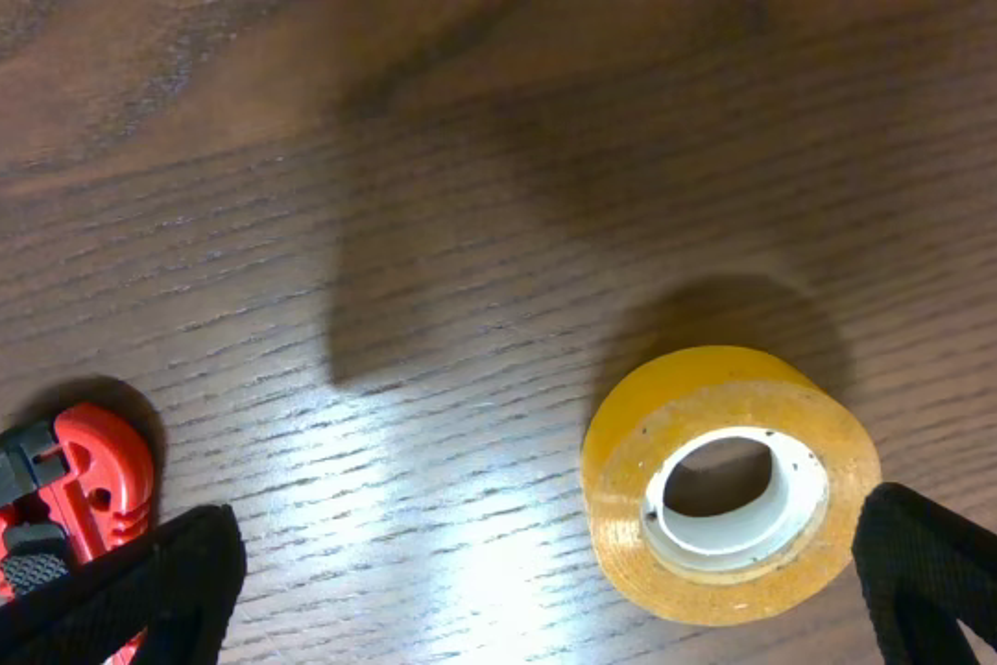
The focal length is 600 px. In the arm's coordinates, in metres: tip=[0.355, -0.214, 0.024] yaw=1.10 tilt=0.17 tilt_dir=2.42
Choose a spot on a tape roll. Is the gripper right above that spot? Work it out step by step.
Tape roll: at (722, 569)
Where the gripper would land: (519, 449)
Offset right in the picture ~ 0.041 m
Offset up in the picture ~ -0.019 m
Picture right, in the arm's axes = (cos(yaw), sin(yaw)) = (cos(1.10), sin(1.10)) = (0.454, 0.891)
Picture up, in the arm's axes = (-sin(yaw), cos(yaw)) = (-0.891, 0.454)
Move = offset right * picture right + offset up * picture up = 0.041 * (0.454, 0.891) + (-0.019) * (-0.891, 0.454) = (0.036, 0.028) m
Target = tip + move = (0.355, -0.214) + (0.036, 0.028) = (0.391, -0.186) m
Length of the move = sqrt(0.036**2 + 0.028**2) = 0.046 m
Lined up (within 0.02 m)? 0.046 >= 0.02, so no
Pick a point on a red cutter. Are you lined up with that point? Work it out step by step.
Red cutter: at (58, 486)
Where the gripper would land: (519, 449)
Offset right in the picture ~ -0.093 m
Offset up in the picture ~ -0.004 m
Picture right, in the arm's axes = (cos(yaw), sin(yaw)) = (cos(1.10), sin(1.10)) = (0.454, 0.891)
Picture up, in the arm's axes = (-sin(yaw), cos(yaw)) = (-0.891, 0.454)
Move = offset right * picture right + offset up * picture up = -0.093 * (0.454, 0.891) + (-0.004) * (-0.891, 0.454) = (-0.039, -0.085) m
Target = tip + move = (0.355, -0.214) + (-0.039, -0.085) = (0.316, -0.299) m
Length of the move = sqrt((-0.039)**2 + (-0.085)**2) = 0.094 m
Lined up (within 0.02 m)? 0.094 >= 0.02, so no
